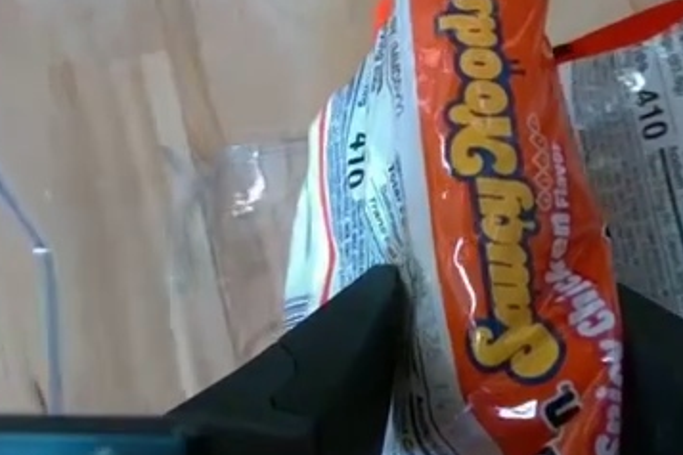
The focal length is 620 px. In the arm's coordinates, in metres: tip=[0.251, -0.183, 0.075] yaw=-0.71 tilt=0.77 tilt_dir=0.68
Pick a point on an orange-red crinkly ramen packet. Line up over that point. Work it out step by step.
Orange-red crinkly ramen packet: at (500, 253)
Where the gripper would land: (491, 296)
Gap right in the image ≈ -0.007 m
Gap up in the image ≈ -0.002 m
Image right, in the arm's axes = (cos(yaw), sin(yaw)) = (cos(-0.71), sin(-0.71)) = (0.758, -0.652)
Image up, in the arm's axes = (-sin(yaw), cos(yaw)) = (0.652, 0.758)
Move = gap right · image right + gap up · image up = -0.007 · (0.758, -0.652) + (-0.002) · (0.652, 0.758) = (-0.007, 0.003) m
Goal = tip + move = (0.251, -0.183) + (-0.007, 0.003) = (0.244, -0.180) m
Length of the move = √((-0.007)² + 0.003²) = 0.008 m
Lined up already (within 0.02 m)? 0.008 < 0.02, so yes
